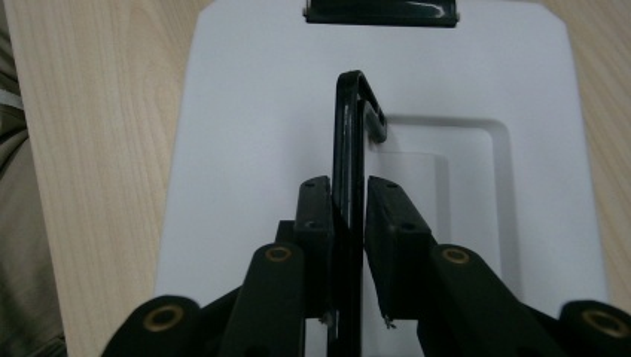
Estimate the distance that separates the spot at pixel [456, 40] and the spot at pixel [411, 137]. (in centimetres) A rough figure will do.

5 cm

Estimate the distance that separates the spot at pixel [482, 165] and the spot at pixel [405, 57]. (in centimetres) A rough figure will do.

6 cm

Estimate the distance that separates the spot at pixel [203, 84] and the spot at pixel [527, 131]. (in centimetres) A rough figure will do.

14 cm

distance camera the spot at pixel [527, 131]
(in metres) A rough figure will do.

0.14 m

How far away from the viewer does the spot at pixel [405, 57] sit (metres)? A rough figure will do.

0.14 m

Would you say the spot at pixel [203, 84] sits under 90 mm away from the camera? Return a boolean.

false

